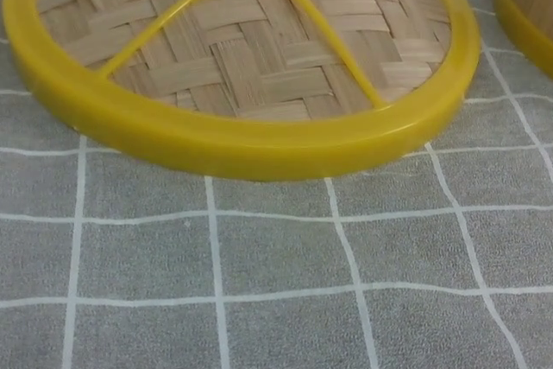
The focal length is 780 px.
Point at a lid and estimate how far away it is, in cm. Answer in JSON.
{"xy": [243, 40], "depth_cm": 32.1}
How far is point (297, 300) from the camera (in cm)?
26.3
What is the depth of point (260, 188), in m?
0.301
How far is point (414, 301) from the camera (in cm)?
27.0
